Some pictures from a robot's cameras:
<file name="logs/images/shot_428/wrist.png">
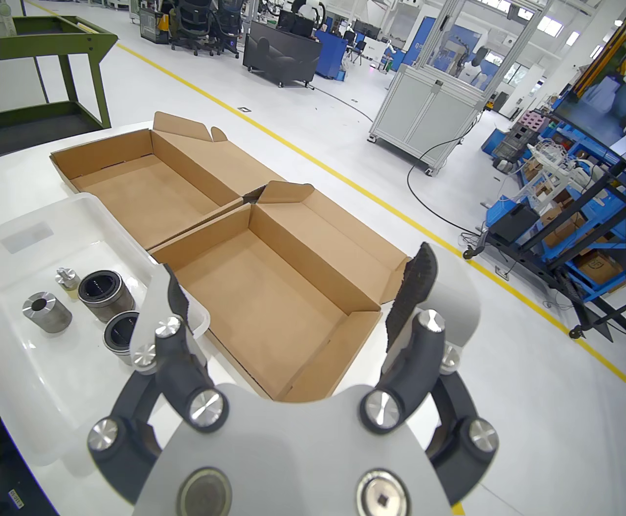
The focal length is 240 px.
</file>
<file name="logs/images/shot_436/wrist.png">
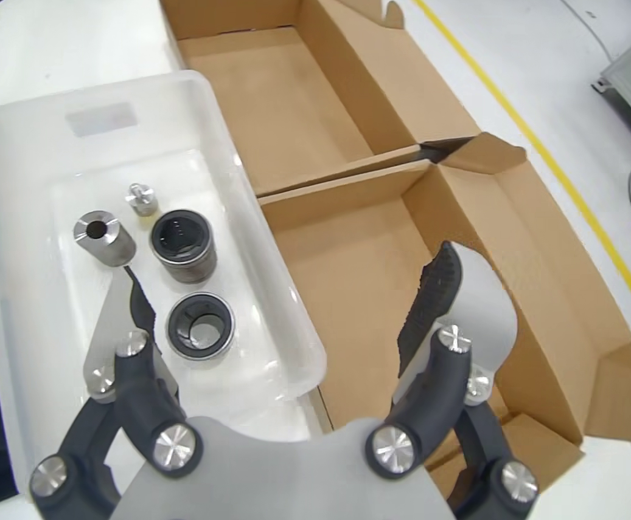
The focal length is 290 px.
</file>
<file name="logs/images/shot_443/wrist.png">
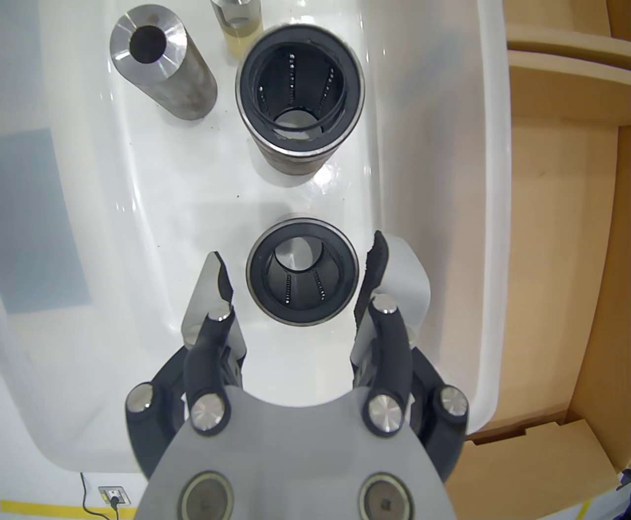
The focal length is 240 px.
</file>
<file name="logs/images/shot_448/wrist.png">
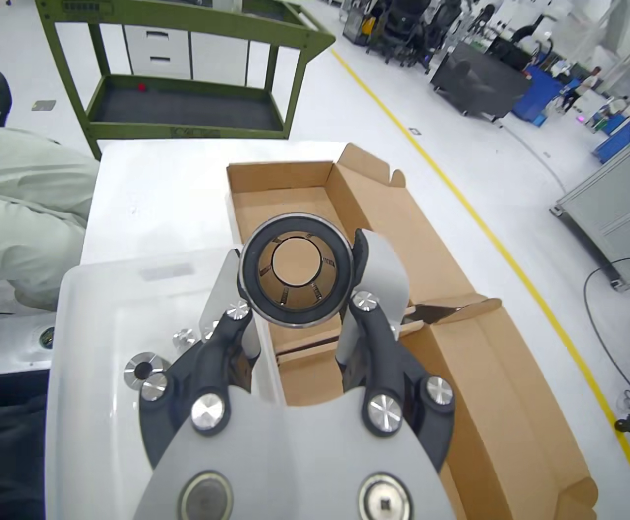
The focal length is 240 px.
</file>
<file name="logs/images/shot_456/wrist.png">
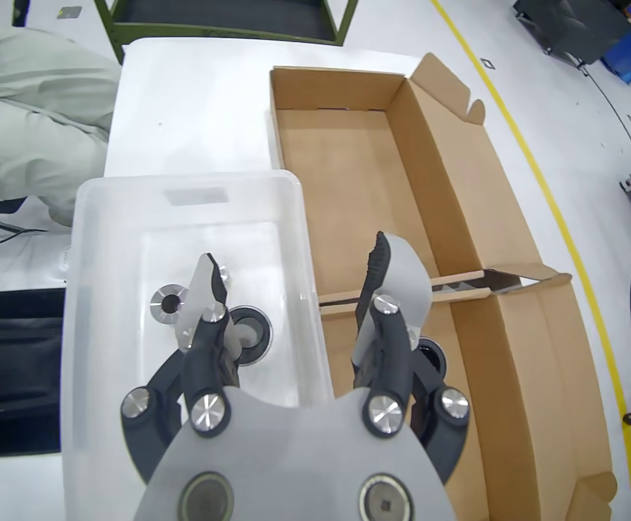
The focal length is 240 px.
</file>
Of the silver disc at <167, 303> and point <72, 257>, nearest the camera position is point <72, 257>.
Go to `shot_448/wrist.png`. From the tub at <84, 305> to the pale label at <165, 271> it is 0.09 m.
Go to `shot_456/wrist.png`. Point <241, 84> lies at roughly 0.39 m from the camera.
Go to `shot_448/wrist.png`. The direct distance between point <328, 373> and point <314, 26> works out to 0.96 m.
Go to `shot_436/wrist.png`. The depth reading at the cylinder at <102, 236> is 0.24 m.
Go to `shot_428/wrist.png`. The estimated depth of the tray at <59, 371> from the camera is 0.28 m.
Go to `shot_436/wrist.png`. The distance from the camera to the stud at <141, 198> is 0.26 m.
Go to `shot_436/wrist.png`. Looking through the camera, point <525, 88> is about 1.75 m away.
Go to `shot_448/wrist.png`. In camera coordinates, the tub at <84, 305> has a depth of 0.26 m.
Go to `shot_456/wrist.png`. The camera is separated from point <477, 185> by 0.35 m.
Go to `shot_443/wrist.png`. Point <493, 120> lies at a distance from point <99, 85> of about 0.23 m.
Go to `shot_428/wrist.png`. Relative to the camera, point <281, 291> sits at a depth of 0.44 m.
